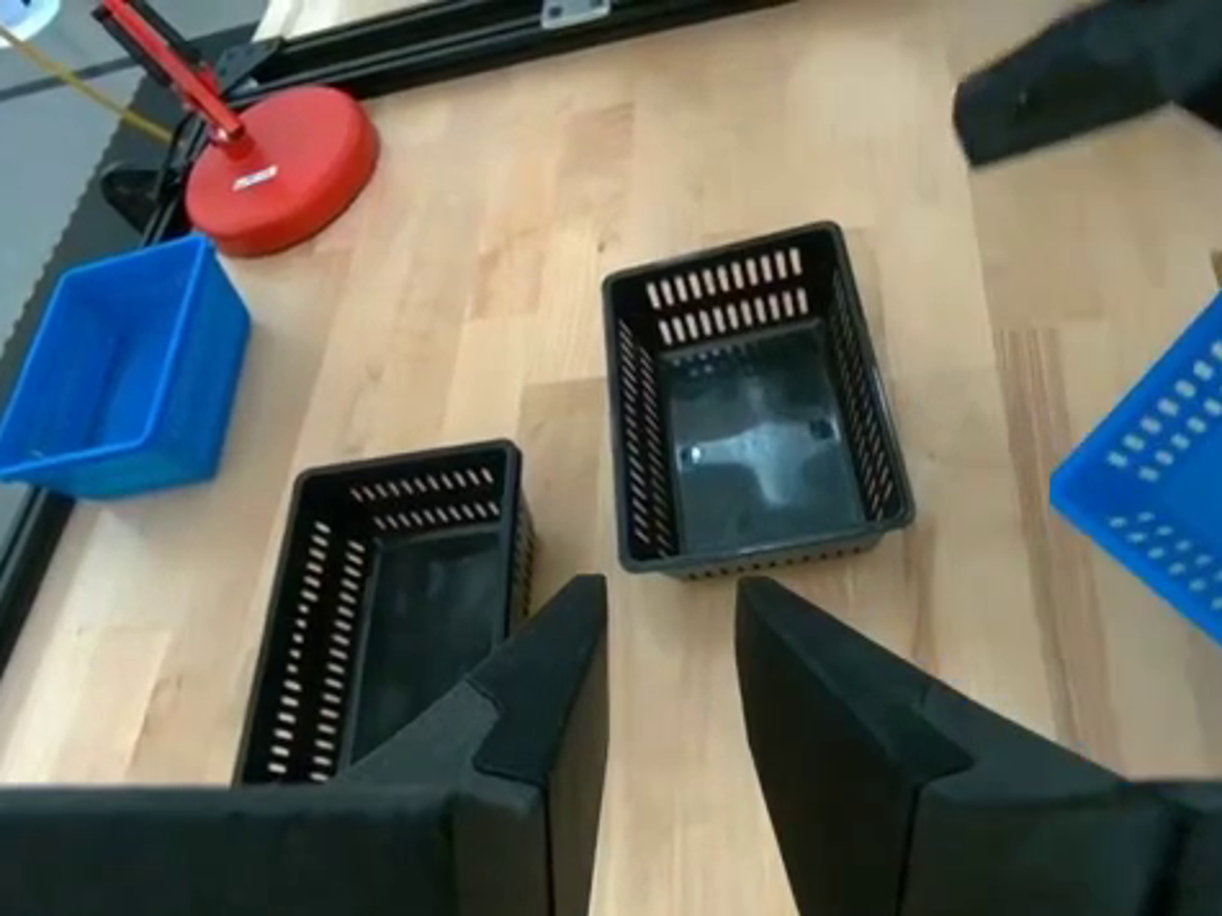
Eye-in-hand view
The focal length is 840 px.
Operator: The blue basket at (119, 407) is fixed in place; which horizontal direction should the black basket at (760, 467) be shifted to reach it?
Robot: Left
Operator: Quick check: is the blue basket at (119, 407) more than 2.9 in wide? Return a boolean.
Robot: True
